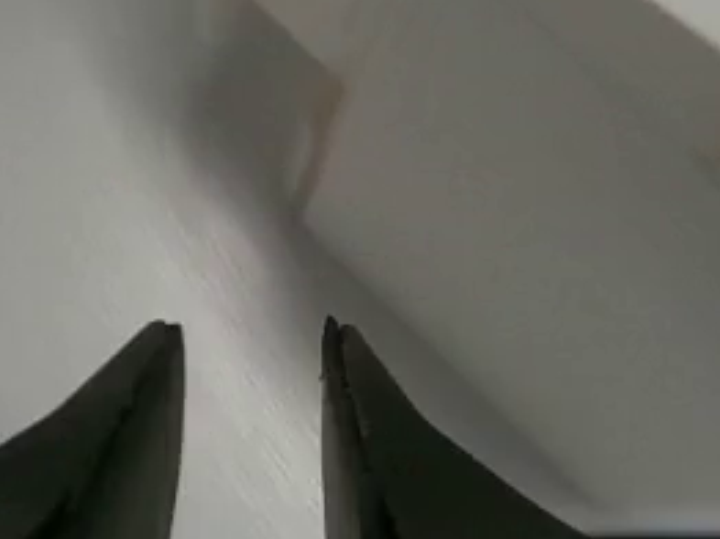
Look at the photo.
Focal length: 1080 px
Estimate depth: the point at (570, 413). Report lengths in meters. 0.364 m
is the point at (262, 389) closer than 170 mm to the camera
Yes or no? no
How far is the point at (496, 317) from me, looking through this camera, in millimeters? 347 mm
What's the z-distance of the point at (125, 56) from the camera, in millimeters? 435 mm
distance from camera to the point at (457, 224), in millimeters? 311 mm
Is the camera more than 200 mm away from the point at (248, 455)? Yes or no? yes
